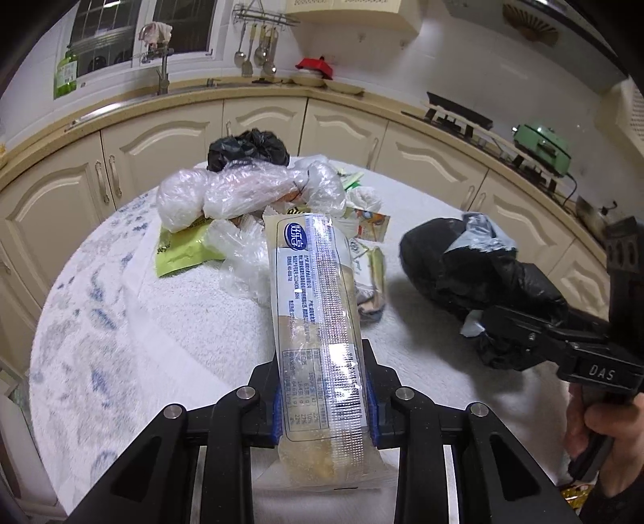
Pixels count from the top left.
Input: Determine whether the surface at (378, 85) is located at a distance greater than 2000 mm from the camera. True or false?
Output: false
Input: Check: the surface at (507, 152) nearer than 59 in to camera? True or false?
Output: true
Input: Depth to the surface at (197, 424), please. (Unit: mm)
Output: 65
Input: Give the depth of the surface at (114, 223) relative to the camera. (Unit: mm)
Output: 229
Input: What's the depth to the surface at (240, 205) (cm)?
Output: 20.0
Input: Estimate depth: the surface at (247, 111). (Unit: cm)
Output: 75.4
